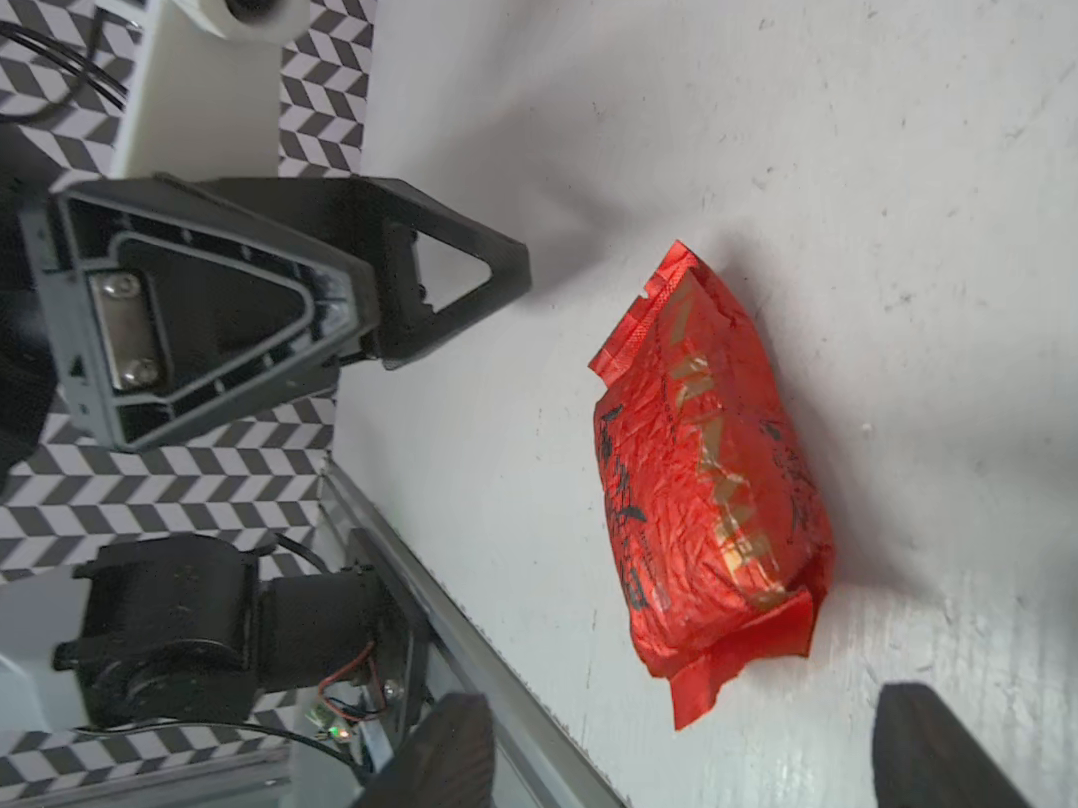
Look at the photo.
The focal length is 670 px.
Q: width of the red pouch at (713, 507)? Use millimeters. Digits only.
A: 43
